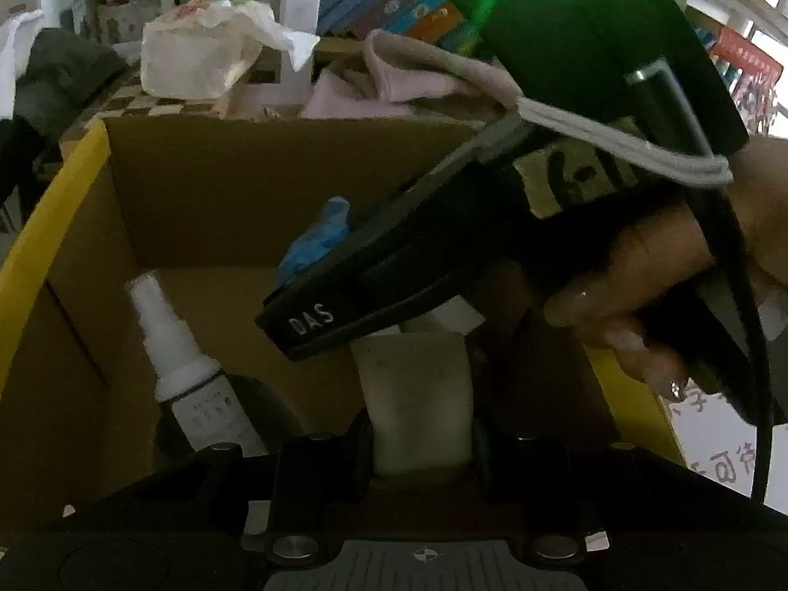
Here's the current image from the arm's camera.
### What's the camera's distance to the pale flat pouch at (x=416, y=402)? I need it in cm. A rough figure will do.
Approximately 11 centimetres.

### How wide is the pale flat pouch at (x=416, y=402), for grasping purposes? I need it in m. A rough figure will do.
The pale flat pouch at (x=416, y=402): about 0.03 metres.

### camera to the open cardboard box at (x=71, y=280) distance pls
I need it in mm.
Around 161 millimetres.

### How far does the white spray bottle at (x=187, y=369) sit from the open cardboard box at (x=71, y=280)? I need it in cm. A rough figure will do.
approx 8 centimetres

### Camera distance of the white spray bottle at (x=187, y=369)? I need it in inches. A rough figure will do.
6 inches from the camera.

